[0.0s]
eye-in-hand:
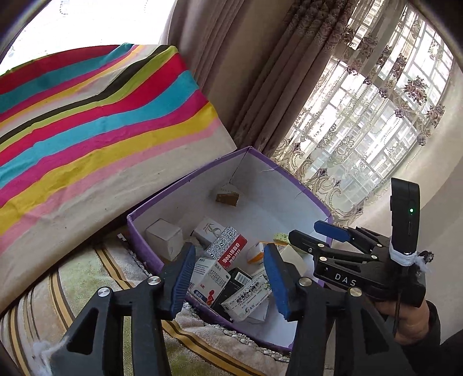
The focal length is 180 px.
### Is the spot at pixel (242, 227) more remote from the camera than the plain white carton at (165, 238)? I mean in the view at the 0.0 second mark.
yes

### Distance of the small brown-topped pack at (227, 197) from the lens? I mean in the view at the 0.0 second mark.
15.6 inches

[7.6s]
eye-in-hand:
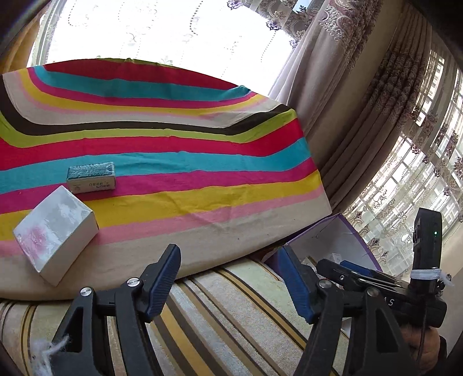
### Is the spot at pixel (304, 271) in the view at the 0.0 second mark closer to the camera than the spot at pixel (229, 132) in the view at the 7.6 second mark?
yes

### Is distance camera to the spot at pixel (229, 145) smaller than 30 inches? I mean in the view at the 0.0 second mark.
yes

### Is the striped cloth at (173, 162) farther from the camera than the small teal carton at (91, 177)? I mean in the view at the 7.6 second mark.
yes

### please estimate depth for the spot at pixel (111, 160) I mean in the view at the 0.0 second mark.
8.4 inches

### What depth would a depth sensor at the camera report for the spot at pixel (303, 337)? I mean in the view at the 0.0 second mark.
1.7 inches

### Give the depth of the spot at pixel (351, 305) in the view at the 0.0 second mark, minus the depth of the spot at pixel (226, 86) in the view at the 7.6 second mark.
-22.6 inches

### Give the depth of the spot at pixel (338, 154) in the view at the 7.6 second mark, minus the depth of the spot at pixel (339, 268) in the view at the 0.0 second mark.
31.9 inches

